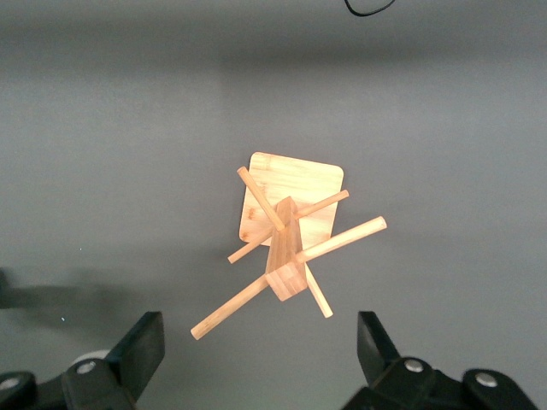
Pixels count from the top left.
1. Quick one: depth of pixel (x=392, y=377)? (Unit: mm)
About 100mm.
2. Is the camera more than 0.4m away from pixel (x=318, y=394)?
Yes.
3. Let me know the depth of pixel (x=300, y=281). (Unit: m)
About 0.251m.
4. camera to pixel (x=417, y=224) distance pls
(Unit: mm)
About 592mm.
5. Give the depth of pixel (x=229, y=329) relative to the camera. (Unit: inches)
About 25.0in.
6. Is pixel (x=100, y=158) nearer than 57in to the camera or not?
Yes.
